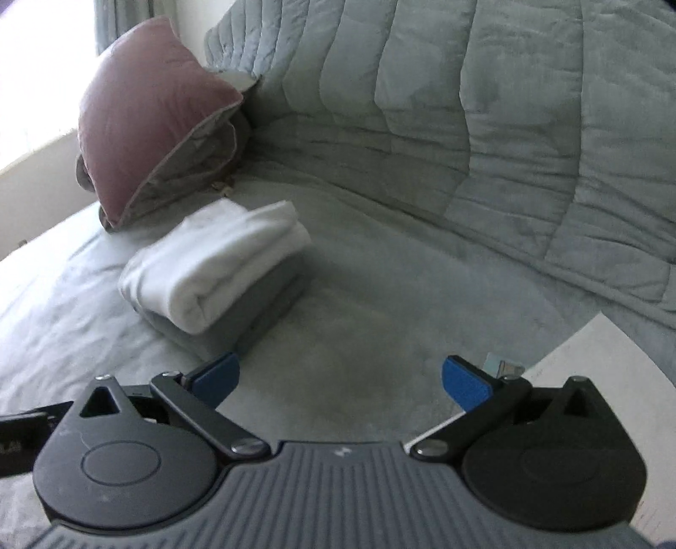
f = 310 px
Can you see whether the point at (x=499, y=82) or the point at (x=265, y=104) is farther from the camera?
the point at (x=265, y=104)
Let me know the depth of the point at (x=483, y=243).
approx. 13.2 inches
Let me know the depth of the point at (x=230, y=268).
approx. 10.6 inches
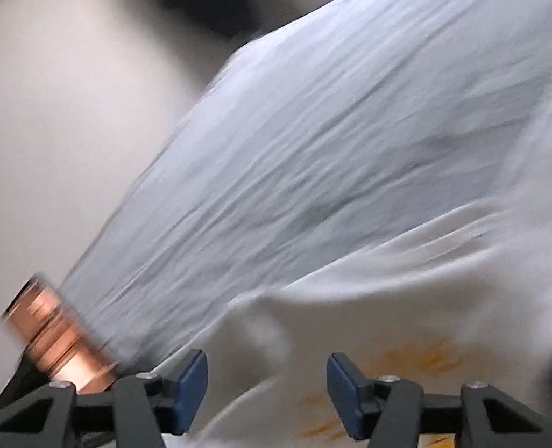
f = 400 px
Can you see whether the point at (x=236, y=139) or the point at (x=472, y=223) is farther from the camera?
the point at (x=236, y=139)
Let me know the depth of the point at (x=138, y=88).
approx. 77.3 inches
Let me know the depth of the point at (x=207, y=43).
approx. 91.2 inches
